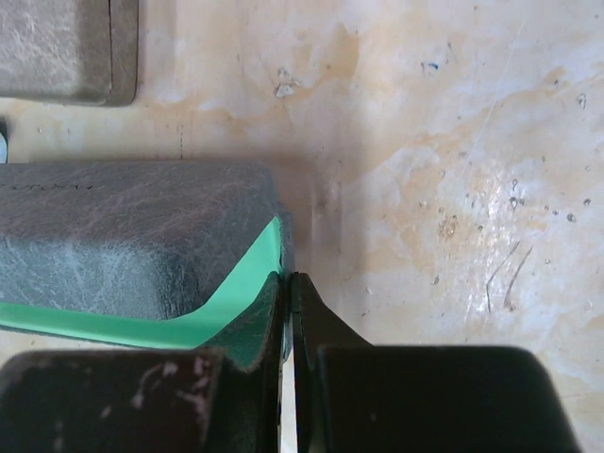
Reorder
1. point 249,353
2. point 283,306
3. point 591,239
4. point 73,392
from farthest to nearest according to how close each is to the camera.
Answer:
point 591,239 → point 283,306 → point 249,353 → point 73,392

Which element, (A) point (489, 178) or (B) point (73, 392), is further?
(A) point (489, 178)

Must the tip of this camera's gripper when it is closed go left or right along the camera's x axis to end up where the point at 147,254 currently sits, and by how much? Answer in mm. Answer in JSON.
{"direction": "left", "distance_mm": 29}

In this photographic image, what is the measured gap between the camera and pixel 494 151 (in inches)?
5.49

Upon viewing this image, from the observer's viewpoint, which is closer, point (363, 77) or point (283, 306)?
point (283, 306)

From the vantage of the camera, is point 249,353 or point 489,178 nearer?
point 249,353

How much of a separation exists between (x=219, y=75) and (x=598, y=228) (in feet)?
0.531

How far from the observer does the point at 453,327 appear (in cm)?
15.4

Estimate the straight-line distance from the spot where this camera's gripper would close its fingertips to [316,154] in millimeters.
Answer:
53

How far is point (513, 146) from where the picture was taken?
138mm

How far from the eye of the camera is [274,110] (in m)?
0.155

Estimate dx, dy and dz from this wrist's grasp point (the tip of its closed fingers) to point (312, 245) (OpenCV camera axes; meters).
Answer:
(0.008, -0.013, 0.013)

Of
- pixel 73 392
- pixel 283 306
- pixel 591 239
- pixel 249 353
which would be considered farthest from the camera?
pixel 591 239

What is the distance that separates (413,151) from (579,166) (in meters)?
0.059

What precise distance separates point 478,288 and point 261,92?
120 mm

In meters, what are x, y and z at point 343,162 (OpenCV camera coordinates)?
(0.017, -0.028, 0.153)

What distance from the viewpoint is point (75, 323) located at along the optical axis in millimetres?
176

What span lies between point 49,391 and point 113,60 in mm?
152

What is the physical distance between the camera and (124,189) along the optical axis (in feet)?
0.389

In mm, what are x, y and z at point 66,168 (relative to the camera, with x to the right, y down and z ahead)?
(-99, -26, 154)

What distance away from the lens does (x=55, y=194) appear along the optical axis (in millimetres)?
118

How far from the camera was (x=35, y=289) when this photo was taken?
8.8 cm

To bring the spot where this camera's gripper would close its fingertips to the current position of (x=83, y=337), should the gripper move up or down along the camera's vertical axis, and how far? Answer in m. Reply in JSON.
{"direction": "down", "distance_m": 0.031}

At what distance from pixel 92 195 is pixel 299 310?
0.073m

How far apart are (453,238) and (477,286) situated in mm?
22

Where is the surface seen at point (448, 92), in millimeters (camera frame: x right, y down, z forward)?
(56, -52, 140)

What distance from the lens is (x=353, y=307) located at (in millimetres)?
162
